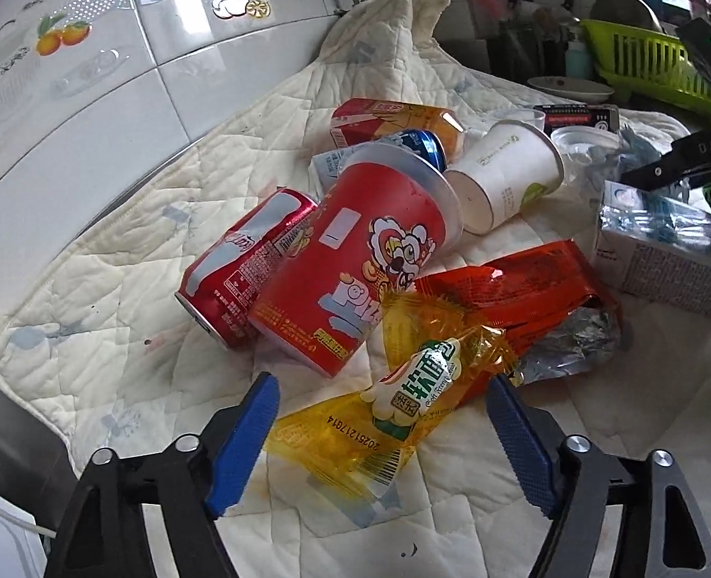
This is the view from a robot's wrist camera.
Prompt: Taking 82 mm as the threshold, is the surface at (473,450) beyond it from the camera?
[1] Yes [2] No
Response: [1]

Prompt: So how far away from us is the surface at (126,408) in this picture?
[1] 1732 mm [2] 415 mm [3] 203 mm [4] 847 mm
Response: [3]

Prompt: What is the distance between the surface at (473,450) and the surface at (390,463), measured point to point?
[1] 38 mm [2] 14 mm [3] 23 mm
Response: [1]

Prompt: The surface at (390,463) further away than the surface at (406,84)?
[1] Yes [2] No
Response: [2]

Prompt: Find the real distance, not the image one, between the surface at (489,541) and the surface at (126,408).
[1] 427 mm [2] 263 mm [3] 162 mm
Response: [2]

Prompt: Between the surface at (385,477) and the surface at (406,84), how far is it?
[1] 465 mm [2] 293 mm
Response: [1]

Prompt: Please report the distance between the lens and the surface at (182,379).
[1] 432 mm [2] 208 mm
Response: [2]

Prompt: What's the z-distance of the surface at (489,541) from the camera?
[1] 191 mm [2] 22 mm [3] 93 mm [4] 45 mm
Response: [3]

